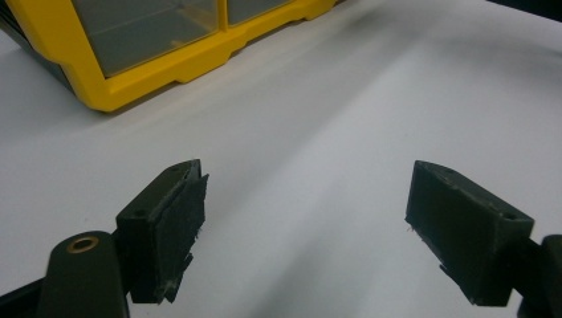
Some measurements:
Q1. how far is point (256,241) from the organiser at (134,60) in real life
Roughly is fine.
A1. 17 cm

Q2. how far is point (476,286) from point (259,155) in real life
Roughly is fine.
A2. 16 cm

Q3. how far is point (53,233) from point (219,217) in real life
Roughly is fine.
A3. 9 cm

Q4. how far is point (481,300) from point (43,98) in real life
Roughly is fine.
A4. 30 cm

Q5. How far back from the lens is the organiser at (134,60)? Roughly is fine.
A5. 22 cm

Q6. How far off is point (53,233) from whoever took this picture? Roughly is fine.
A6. 16 cm

